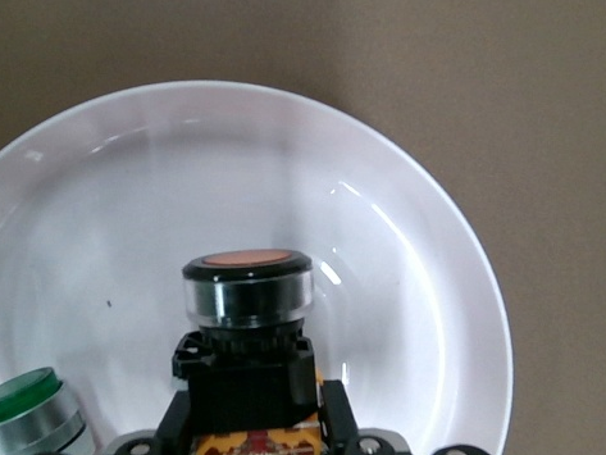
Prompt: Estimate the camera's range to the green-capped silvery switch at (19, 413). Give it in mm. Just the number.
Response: 134

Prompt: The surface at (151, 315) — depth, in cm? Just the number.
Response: 16.0

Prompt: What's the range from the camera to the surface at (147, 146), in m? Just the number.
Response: 0.148

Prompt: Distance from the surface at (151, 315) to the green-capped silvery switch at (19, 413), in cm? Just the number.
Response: 4.5

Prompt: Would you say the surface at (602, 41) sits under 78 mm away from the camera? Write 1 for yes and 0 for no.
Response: 0

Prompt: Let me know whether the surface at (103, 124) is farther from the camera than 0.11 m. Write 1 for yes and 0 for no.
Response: 1

